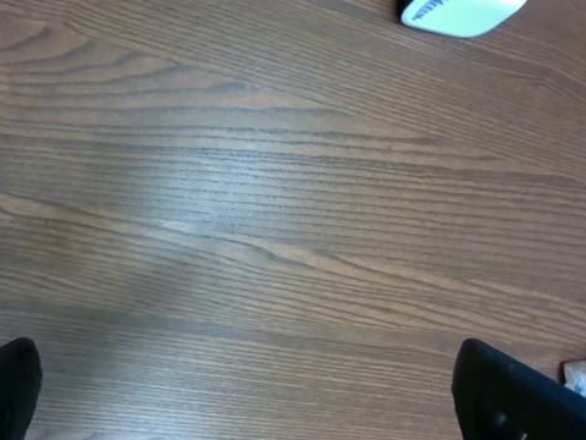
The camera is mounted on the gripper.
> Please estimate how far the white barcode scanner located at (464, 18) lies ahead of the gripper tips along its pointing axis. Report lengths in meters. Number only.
0.300
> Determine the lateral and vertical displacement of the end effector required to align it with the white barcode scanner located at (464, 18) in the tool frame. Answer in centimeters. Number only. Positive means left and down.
[-18.8, -7.9]
